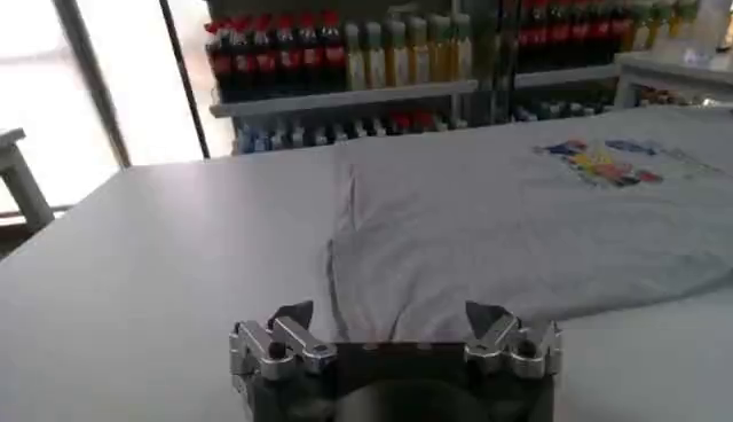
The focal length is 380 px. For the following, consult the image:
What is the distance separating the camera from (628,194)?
366 mm

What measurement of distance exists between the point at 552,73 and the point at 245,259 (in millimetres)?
1303

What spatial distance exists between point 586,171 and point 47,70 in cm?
219.9

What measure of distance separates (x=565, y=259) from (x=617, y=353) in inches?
3.45

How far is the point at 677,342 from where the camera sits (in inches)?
8.28

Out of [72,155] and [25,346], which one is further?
[72,155]

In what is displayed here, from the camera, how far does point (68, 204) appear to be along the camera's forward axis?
2022mm

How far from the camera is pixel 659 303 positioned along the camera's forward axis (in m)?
0.239

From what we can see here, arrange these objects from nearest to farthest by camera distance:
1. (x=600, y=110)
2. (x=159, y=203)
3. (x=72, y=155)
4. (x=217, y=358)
(x=217, y=358), (x=159, y=203), (x=600, y=110), (x=72, y=155)

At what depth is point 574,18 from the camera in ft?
4.078

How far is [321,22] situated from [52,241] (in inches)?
41.58

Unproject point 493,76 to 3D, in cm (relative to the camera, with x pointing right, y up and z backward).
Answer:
(40.2, 42.5, -118.1)

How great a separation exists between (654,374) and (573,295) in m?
0.062

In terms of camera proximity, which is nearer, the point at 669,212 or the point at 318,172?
the point at 669,212

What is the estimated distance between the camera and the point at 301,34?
117.7 centimetres

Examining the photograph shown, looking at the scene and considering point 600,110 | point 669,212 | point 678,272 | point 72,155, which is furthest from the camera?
point 72,155

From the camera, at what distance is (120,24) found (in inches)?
64.12

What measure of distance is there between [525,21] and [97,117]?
6.157ft

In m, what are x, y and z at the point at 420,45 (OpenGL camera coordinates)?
(0.180, 0.536, -1.216)

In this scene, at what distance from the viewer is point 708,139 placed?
1.543 feet

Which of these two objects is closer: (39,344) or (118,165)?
(39,344)

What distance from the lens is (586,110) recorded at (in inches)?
54.35

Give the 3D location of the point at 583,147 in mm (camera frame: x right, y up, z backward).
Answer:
(279, 82, -480)
